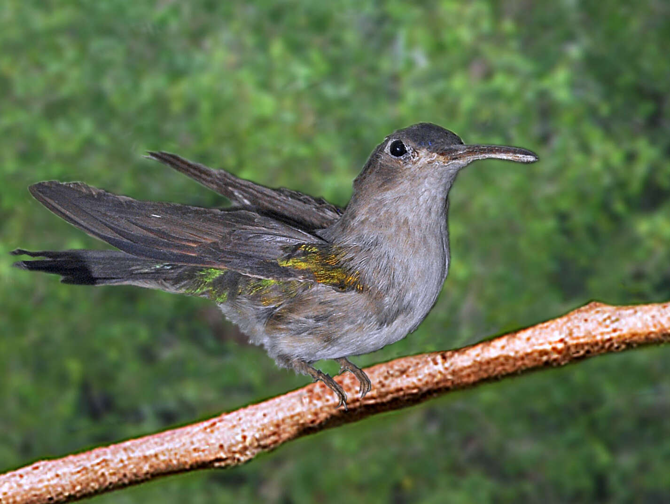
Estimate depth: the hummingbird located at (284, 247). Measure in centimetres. 27.7 centimeters
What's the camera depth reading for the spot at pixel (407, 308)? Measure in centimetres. 27.4 centimeters
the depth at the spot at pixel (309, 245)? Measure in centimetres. 27.8 centimeters
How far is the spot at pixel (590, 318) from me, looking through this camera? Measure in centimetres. 28.4 centimeters
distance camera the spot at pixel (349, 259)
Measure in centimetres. 27.8 centimeters
